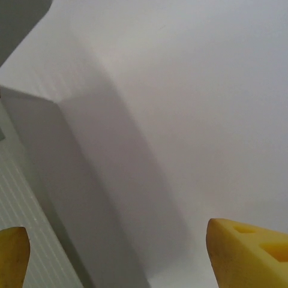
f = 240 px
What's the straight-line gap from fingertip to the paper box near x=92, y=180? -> The gap from the gripper tips to the paper box near x=92, y=180 is around 1.1 inches.
